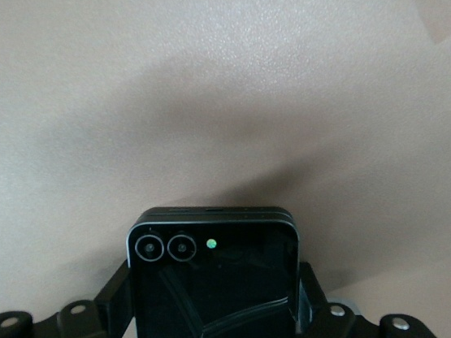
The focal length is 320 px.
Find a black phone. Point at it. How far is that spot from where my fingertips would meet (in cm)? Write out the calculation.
Where the fingertips would meet: at (217, 272), depth ≈ 16.4 cm
Black phone: at (214, 271), depth ≈ 13.0 cm
Ahead = object depth - fingertip depth = 13.0 - 16.4 = -3.4 cm
Right of the fingertips ≈ 0.1 cm
Down from the fingertips ≈ -1.3 cm
Total distance = sqrt(ahead^2 + right^2 + down^2) = sqrt((-3.4)^2 + 0.1^2 + (-1.3)^2) = 3.6 cm
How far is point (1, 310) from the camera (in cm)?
15.6
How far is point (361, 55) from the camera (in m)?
0.127
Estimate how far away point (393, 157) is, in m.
0.135
